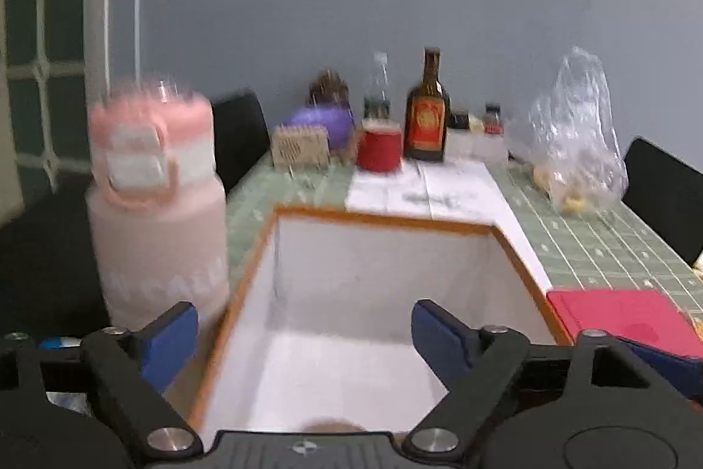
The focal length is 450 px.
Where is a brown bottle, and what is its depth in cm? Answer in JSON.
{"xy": [426, 112], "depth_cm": 92.1}
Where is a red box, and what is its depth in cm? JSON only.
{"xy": [625, 316], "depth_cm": 24.8}
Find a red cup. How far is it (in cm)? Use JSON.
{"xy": [377, 152], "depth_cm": 85.3}
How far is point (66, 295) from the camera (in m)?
0.361
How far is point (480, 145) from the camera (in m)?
1.002
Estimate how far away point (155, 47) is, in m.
1.142
